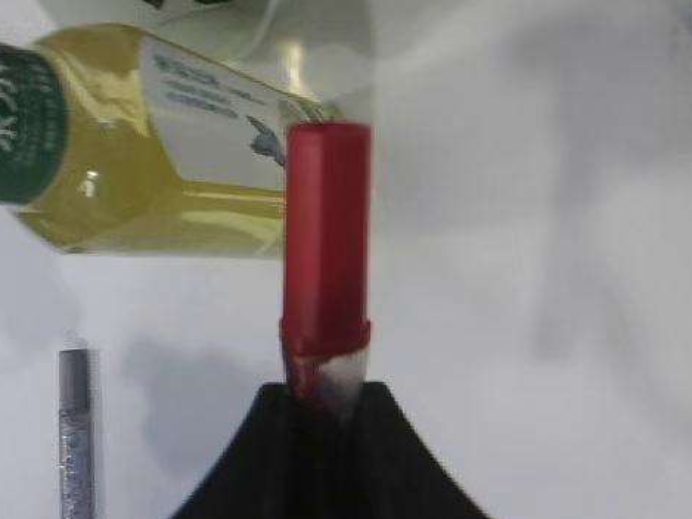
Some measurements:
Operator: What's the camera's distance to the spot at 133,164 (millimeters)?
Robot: 193 millimeters
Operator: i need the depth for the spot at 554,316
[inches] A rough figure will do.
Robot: 10 inches
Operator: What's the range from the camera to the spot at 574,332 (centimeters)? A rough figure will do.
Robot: 26 centimeters
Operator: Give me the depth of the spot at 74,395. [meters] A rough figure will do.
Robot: 0.38 meters
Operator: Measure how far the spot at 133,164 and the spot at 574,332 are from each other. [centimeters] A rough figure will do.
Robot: 16 centimeters
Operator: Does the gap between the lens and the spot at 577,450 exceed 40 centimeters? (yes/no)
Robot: No
